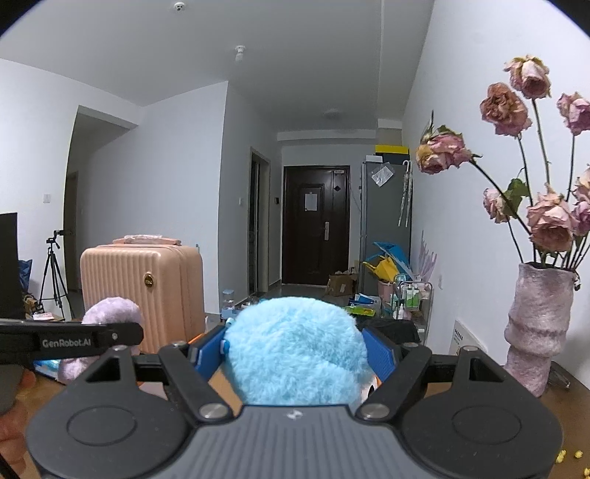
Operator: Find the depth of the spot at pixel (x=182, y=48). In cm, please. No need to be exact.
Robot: 177
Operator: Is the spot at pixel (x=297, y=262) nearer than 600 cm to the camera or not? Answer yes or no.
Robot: yes
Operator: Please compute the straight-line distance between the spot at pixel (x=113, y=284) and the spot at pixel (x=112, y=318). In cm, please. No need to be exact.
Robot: 40
